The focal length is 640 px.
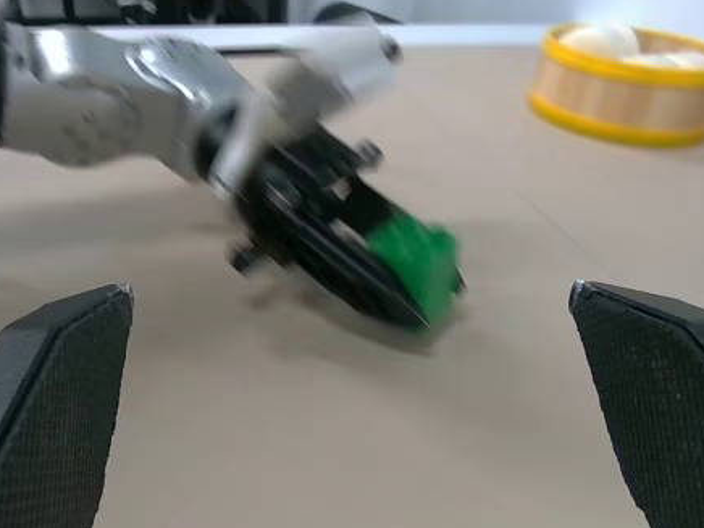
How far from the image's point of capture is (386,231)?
0.29 metres

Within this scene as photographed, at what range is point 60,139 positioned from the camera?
290mm

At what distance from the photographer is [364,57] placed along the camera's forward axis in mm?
272

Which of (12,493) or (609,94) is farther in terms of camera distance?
(609,94)

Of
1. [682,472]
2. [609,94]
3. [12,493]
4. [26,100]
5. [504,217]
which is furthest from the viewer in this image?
[609,94]

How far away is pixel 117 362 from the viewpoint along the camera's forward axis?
0.09 m

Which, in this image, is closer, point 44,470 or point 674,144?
point 44,470

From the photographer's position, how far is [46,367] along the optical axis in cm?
6.8

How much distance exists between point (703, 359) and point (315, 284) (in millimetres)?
251

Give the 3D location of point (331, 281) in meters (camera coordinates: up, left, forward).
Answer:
(-0.008, 0.009, 0.288)

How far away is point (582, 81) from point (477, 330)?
0.34m

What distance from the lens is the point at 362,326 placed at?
0.975 feet

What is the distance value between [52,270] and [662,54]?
0.58 m

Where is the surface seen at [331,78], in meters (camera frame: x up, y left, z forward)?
(0.078, 0.008, 0.264)

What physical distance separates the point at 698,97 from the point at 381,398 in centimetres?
43.2

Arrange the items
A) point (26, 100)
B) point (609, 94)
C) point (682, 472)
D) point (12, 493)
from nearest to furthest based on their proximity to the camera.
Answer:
point (12, 493) → point (682, 472) → point (26, 100) → point (609, 94)

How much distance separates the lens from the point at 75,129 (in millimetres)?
289

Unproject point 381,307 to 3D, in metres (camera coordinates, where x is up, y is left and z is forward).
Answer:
(-0.018, -0.013, 0.281)

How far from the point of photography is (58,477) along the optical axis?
2.76 inches

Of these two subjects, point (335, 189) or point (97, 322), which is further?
point (335, 189)

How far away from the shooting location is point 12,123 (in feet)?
0.91

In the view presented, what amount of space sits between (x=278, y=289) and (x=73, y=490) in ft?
0.79

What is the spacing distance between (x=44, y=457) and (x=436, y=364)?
226 mm
